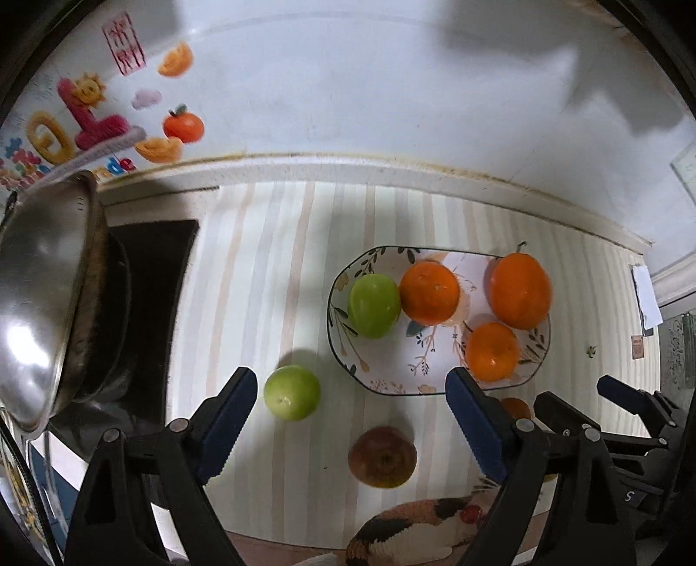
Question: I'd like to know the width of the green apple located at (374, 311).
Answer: It's about 50 mm across.

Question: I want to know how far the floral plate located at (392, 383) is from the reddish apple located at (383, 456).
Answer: 75 mm or so.

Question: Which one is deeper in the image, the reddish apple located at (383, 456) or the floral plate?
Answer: The floral plate is more distant.

